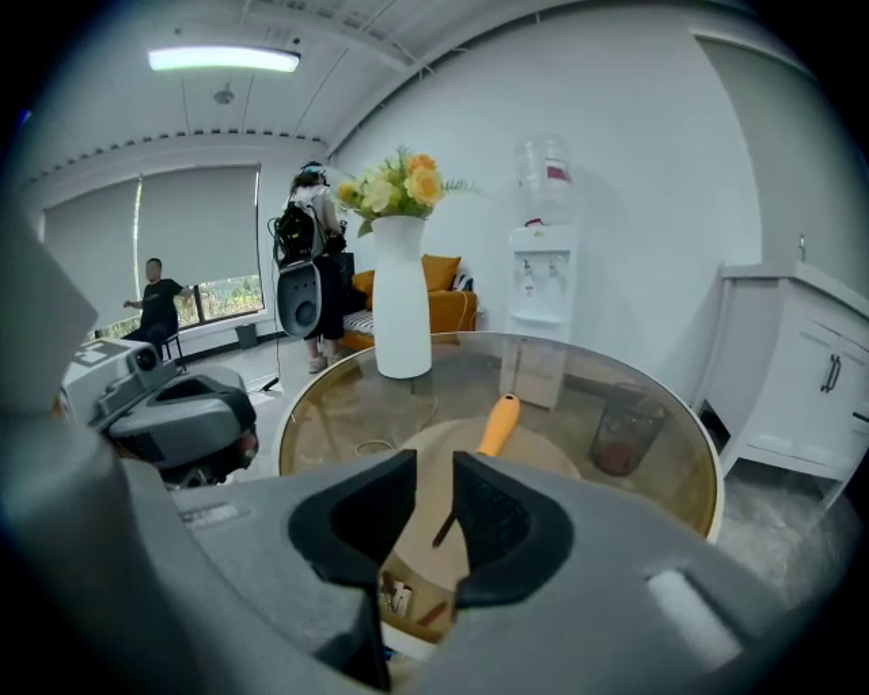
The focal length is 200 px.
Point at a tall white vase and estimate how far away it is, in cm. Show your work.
Pixel: (402, 338)
Endpoints: (374, 298), (427, 296)
Apparent size = √((427 − 374)² + (298 − 296)²) = 53 px
Actual size ≈ 8.0 cm
Distance from the camera = focal length × actual size / apparent size = 200 × 8.0 / 53 = 30.2 cm
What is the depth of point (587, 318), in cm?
95.2
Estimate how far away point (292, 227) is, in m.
0.977
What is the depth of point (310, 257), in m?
1.049
